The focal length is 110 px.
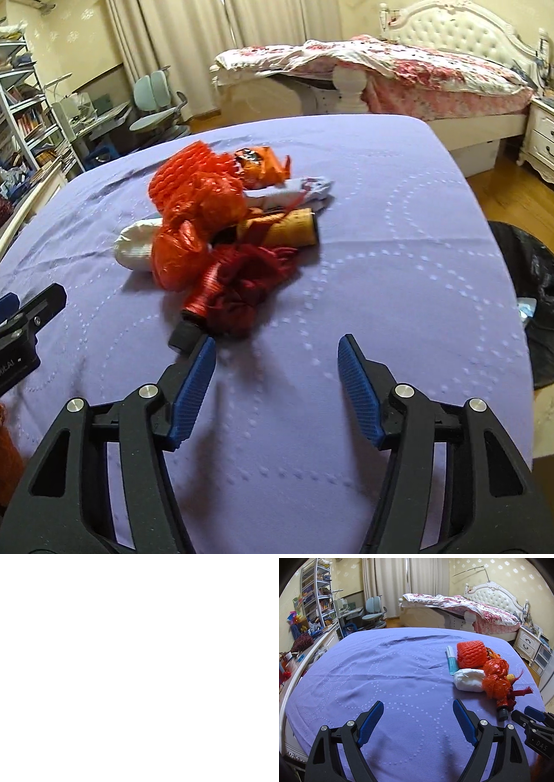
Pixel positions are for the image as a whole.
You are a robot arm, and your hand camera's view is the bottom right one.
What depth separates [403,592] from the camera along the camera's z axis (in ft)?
7.182

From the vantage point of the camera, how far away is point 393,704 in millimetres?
166

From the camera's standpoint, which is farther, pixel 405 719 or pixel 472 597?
pixel 472 597

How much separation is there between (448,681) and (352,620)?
9.346 feet

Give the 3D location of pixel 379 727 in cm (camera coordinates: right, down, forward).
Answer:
(-5.6, 7.9, 13.7)

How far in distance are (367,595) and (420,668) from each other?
2.806 metres

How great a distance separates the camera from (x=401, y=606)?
5.834 ft

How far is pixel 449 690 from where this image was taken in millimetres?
182

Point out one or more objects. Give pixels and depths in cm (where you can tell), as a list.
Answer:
- black cap (502, 709): 12.3 cm
- blue tube (451, 661): 23.1 cm
- white wad (469, 679): 16.0 cm
- nightstand (528, 642)
- purple bed sheet (375, 682): 20.1 cm
- orange foam net (470, 654)

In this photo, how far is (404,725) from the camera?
0.140 meters

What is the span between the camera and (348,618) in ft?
4.831

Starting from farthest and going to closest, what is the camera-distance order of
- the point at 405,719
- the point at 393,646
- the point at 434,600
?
the point at 434,600 → the point at 393,646 → the point at 405,719

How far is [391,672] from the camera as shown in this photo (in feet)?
0.723

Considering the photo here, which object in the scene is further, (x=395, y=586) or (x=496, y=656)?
(x=395, y=586)

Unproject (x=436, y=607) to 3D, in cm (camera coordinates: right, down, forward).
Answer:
(18.9, -64.4, 86.3)

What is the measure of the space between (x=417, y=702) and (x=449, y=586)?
12.659 feet

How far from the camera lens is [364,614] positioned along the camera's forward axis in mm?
2128

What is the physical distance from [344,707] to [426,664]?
195 millimetres
